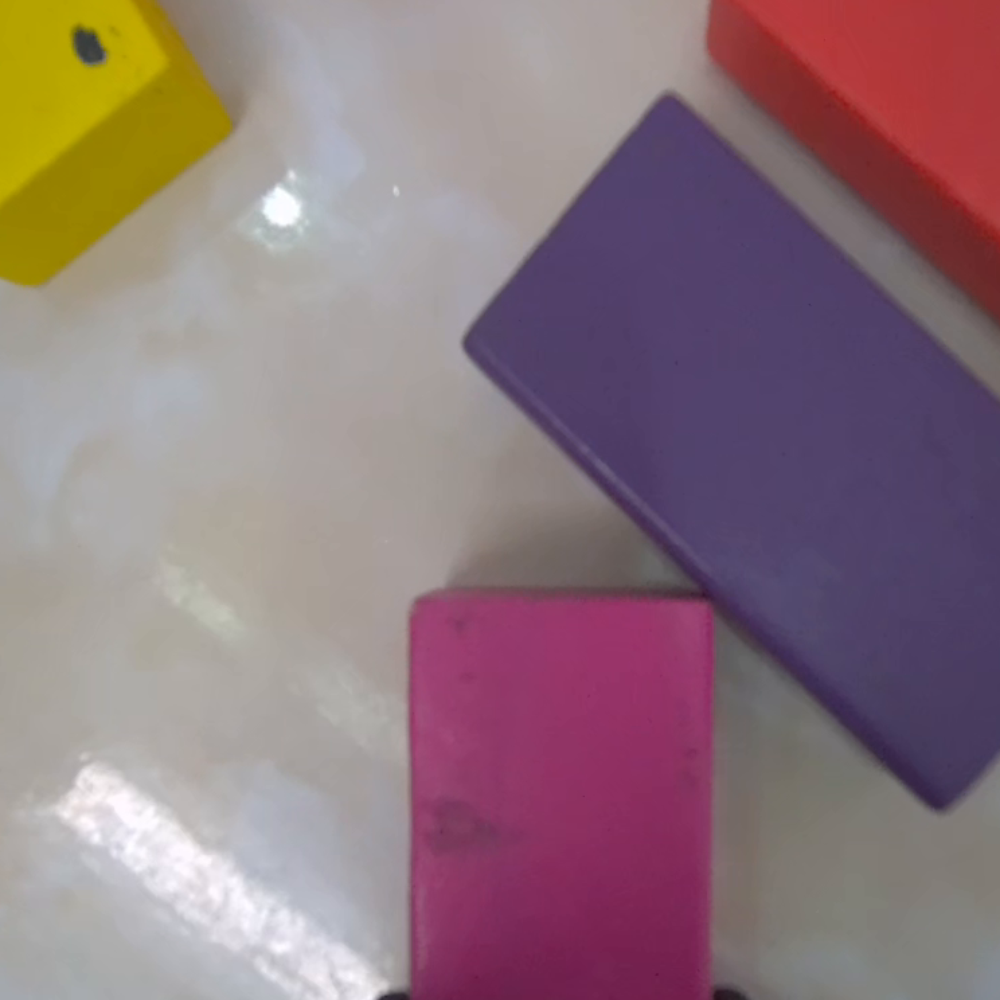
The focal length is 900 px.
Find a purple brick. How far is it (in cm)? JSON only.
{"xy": [897, 538], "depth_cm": 8.1}
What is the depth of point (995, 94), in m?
0.080
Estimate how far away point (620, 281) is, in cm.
8.3
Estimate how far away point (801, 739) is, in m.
0.096
